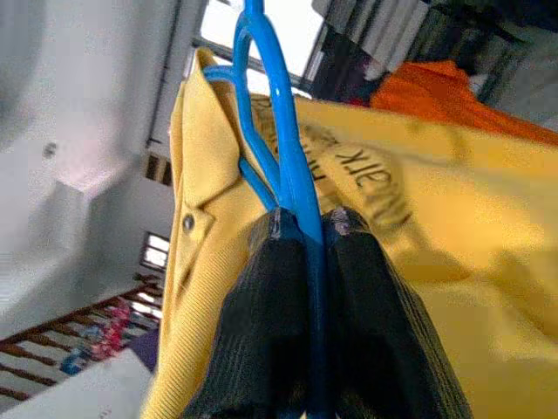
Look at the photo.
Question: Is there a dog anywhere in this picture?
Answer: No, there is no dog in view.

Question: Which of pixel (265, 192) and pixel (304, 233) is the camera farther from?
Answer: I'd go with pixel (265, 192).

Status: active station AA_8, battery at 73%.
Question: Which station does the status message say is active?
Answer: The active station is AA_8.

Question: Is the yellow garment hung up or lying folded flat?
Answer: Hung up

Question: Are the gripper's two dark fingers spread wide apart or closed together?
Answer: The gripper is closed, with its dark fingers nearly together around something thin.

